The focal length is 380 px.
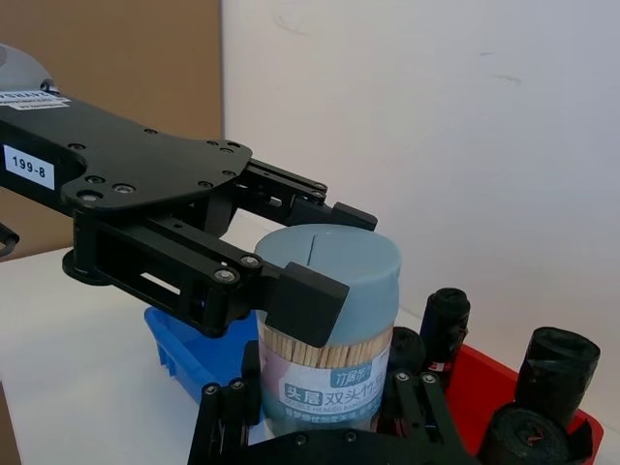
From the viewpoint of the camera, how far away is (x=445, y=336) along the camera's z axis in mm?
350

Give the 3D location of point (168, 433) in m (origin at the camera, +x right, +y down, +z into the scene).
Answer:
(-0.143, 0.205, 0.386)

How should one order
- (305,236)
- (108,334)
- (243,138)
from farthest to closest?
1. (243,138)
2. (108,334)
3. (305,236)

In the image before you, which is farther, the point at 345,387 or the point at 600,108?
the point at 600,108

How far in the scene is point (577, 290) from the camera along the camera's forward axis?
422 mm

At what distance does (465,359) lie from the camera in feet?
1.42

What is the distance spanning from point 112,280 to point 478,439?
43.2 cm

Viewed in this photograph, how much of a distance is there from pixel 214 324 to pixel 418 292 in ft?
1.73

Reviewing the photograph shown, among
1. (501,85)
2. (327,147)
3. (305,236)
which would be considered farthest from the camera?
(327,147)

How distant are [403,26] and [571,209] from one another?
1.004ft

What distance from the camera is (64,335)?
50.5 cm

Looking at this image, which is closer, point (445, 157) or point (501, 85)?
point (501, 85)

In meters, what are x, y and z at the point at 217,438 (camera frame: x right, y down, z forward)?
(-0.029, 0.065, 0.121)

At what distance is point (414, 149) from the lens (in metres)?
0.53

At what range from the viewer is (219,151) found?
0.523 ft

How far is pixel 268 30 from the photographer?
0.68 metres

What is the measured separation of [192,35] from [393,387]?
0.79 m

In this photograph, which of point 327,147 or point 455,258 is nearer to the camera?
point 455,258

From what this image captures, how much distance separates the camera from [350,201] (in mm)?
637

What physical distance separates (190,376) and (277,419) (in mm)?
275

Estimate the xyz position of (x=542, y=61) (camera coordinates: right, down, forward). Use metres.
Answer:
(0.246, -0.180, 0.396)

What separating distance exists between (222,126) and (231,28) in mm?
199

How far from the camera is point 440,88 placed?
48.2 centimetres
